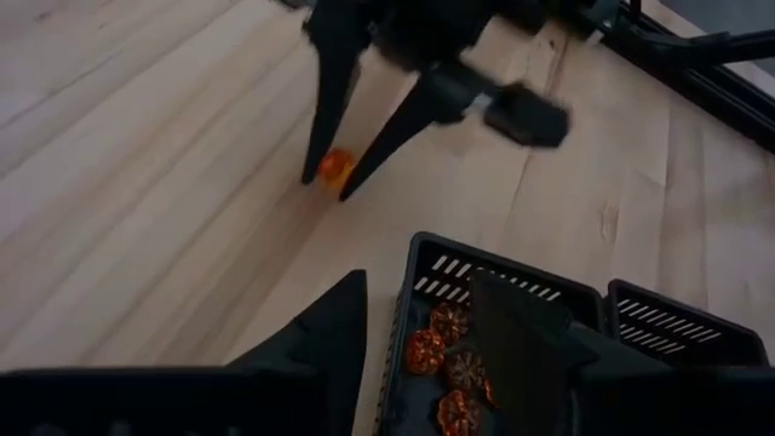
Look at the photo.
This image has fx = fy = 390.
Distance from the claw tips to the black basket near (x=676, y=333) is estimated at 0.226 m.
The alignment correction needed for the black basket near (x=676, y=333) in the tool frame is 0.171 m right and 0.096 m down.
